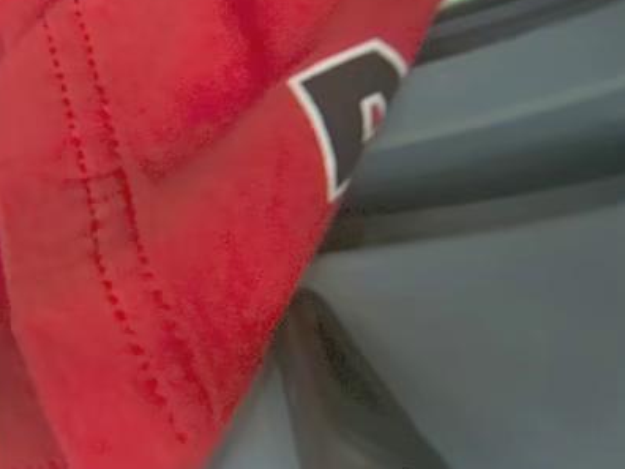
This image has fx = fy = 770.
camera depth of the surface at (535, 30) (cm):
9
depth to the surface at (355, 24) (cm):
10
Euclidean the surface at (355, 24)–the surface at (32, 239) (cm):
5
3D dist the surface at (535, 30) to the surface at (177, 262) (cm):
5
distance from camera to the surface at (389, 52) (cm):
10
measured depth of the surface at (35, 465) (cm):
9
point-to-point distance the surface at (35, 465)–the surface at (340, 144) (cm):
5
